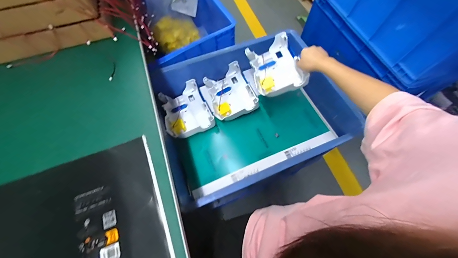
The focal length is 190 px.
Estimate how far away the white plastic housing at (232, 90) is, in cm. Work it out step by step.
Endpoints: (228, 64), (254, 110)
True span ≈ 17.7 cm
Span in pixels = √((254 − 228)² + (110 − 64)²) = 53 px
Depth = focal length × true span / span in pixels = 190 × 17.7 / 53 = 63.5 cm
